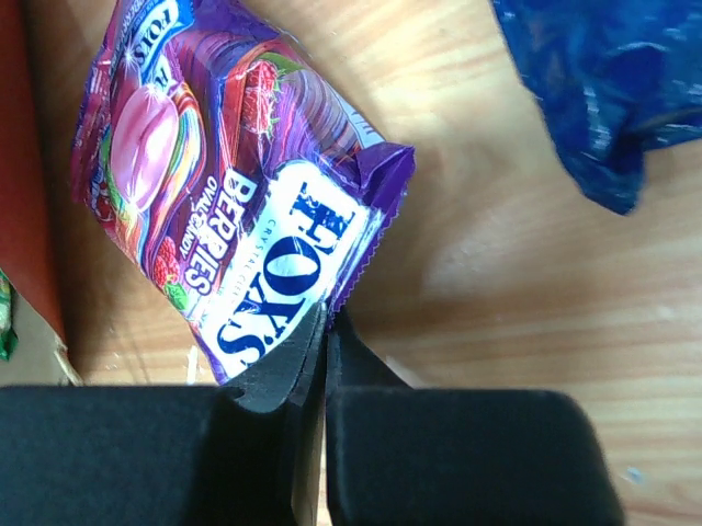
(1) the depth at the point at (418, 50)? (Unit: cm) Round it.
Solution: About 12 cm.
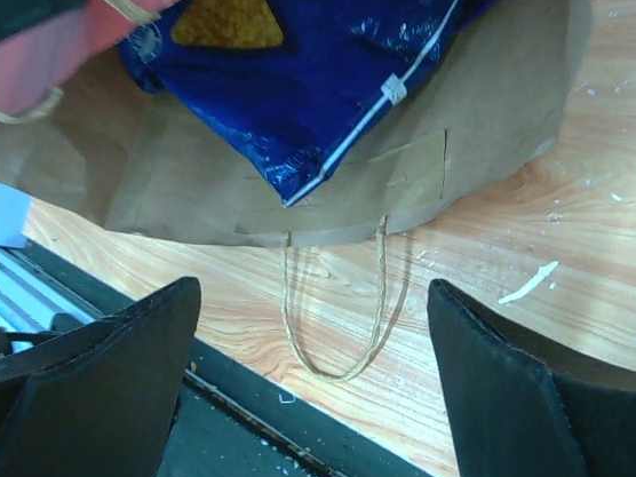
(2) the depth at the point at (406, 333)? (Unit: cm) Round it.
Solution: About 25 cm.
